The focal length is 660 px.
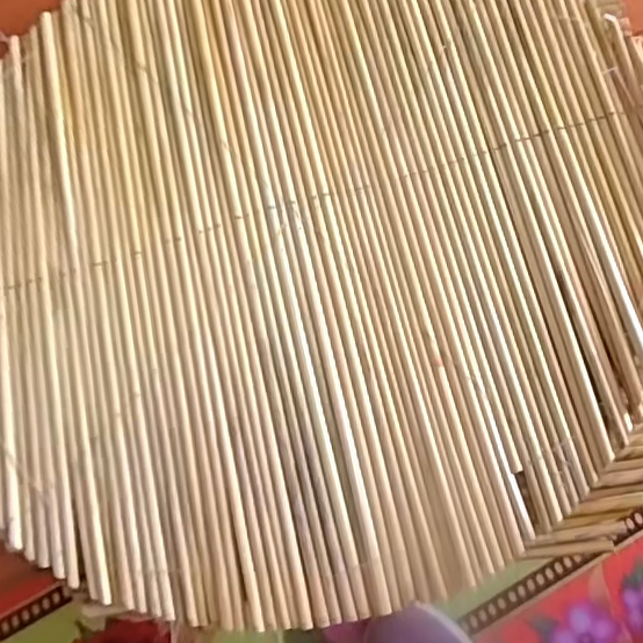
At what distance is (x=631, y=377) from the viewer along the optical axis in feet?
1.402

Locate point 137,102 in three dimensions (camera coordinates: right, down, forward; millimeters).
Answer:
(-141, -182, 577)

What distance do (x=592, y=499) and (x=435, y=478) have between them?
10.9cm

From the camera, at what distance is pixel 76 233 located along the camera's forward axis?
0.559 meters

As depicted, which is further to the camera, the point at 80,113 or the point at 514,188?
the point at 80,113

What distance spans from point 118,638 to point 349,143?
534 mm

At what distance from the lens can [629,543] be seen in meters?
0.622

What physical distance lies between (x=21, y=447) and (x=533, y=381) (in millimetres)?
361

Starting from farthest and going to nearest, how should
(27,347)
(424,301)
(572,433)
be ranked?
(27,347) > (424,301) > (572,433)

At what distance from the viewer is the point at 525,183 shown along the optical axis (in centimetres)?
47.5

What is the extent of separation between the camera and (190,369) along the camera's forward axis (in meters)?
0.518

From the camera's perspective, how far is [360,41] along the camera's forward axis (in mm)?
540

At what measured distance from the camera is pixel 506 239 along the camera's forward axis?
1.557 feet

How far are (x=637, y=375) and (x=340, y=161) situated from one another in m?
0.276

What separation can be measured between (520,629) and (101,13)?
67.6cm

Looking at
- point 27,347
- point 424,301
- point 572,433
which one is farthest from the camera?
point 27,347

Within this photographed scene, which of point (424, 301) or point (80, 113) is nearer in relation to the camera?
point (424, 301)

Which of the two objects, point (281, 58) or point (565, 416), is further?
point (281, 58)

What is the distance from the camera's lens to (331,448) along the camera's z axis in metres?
0.479

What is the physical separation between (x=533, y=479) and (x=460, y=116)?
0.280 meters

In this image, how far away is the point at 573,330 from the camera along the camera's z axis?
446 mm

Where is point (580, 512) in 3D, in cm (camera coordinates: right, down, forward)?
(18.0, 13.0, 43.6)

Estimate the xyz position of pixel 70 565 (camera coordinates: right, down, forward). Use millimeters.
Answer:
(-157, 160, 503)
